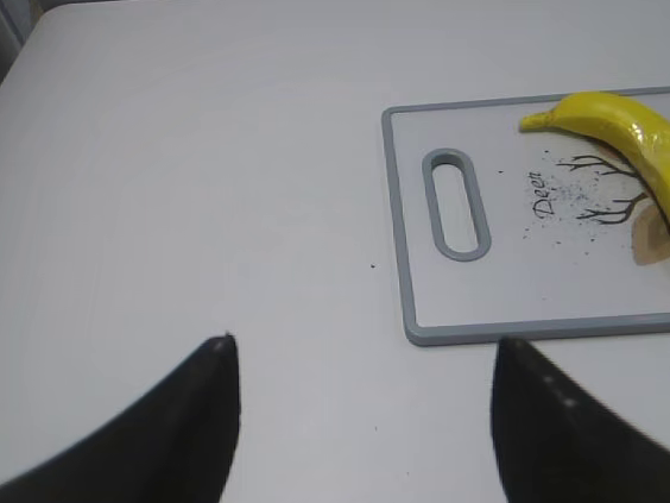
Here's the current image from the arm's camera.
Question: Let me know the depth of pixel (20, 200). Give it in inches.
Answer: 18.8

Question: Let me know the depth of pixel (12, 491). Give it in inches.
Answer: 2.7

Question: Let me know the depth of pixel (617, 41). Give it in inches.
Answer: 21.3

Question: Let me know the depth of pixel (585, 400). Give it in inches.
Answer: 3.7

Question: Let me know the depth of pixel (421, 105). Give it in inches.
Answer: 20.0

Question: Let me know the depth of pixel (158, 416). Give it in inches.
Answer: 3.4

